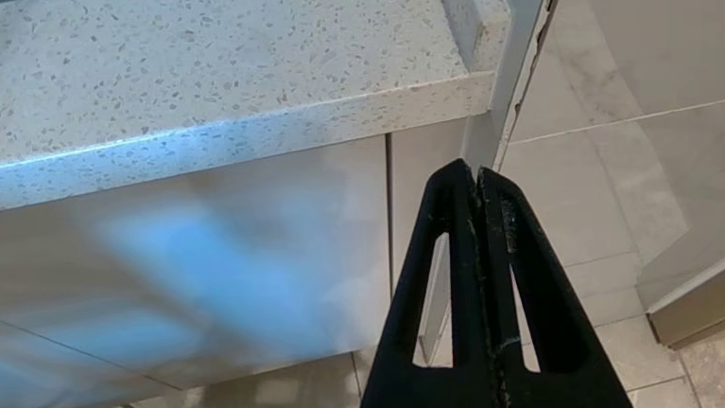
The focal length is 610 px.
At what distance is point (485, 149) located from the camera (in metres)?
0.360

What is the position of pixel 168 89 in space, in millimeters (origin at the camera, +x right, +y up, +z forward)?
(-93, 55, 300)

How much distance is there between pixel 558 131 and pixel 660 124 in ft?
0.241

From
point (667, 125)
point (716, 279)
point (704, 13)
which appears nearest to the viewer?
point (704, 13)

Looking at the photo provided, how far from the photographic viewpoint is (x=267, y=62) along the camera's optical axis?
304mm

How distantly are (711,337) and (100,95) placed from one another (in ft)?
3.077

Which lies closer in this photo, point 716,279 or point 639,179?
point 639,179

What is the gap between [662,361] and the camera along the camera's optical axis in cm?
97.7

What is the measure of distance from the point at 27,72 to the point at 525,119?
25.0cm

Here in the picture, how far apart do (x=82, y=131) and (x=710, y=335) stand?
36.41 inches

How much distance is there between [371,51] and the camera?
0.994 feet

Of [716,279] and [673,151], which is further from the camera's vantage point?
[716,279]

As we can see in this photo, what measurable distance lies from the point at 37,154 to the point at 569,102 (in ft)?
0.850

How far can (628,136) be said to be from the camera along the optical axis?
36.2 centimetres

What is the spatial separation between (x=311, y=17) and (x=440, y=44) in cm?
6.8

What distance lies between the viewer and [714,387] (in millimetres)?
966

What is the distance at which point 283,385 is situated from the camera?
3.309ft

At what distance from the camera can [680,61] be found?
11.45 inches

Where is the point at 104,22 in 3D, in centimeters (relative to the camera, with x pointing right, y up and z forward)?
(-13.0, 9.2, 31.8)

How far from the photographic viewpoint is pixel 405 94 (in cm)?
29.7

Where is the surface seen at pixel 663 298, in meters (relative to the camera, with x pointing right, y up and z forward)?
(0.478, -0.150, 0.911)

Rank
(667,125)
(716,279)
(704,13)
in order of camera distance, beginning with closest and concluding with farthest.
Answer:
(704,13) → (667,125) → (716,279)
